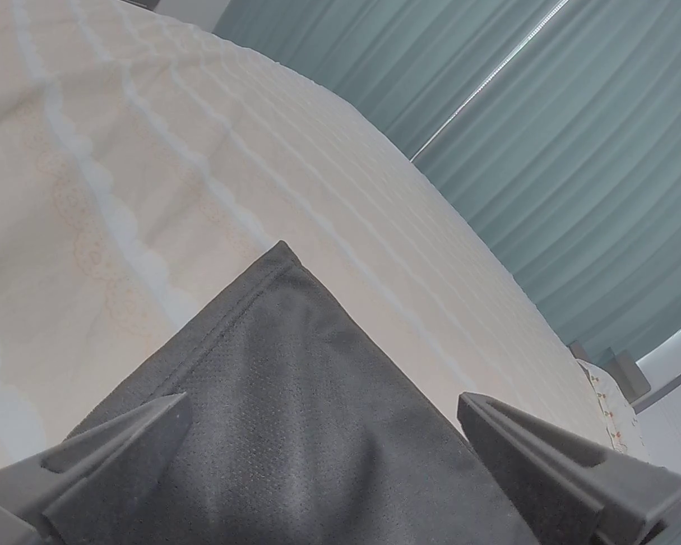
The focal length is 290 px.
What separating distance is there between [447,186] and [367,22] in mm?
947

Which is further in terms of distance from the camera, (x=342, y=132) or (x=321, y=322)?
(x=342, y=132)

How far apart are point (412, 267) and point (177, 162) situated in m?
0.253

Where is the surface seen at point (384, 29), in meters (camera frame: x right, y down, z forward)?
(0.239, -1.200, 1.172)

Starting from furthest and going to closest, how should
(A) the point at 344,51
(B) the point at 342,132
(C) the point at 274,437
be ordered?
(A) the point at 344,51 → (B) the point at 342,132 → (C) the point at 274,437

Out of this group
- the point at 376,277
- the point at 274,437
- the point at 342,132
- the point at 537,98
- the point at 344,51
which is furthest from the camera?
the point at 344,51

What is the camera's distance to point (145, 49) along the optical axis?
0.233 m

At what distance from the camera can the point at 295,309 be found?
15.8 cm

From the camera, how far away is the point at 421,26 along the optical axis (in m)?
1.105

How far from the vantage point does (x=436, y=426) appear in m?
0.171

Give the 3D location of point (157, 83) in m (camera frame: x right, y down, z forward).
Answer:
(-0.172, -0.179, 0.212)

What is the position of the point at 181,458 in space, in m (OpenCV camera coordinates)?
(-0.052, 0.063, 0.080)

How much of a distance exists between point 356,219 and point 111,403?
0.864 ft

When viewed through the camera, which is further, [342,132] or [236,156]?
[342,132]

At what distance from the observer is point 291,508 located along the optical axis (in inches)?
3.47

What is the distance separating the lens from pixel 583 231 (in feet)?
3.784

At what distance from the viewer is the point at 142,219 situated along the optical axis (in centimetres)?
12.7

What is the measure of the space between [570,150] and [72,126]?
62.96 inches

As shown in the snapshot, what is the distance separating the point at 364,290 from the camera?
0.740ft

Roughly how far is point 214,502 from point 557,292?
5.510ft

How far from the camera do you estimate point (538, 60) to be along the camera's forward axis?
97.2cm

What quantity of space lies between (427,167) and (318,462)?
4.713ft
